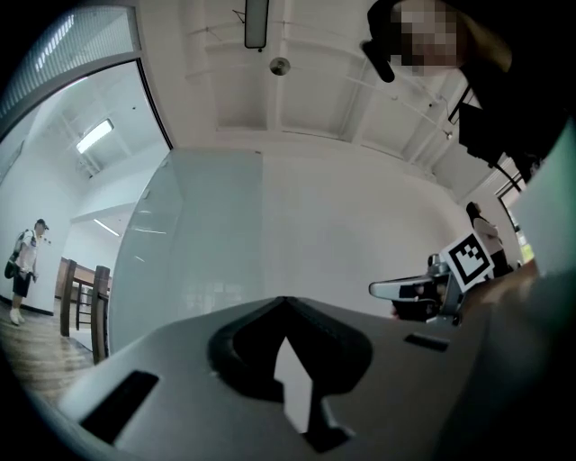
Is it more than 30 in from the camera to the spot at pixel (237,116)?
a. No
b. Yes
b.
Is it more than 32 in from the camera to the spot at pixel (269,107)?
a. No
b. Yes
b.
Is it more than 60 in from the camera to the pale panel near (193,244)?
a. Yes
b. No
b.
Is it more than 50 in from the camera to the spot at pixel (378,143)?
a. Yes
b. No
a.
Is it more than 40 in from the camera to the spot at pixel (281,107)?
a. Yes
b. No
a.
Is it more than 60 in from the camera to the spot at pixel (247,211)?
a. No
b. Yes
a.
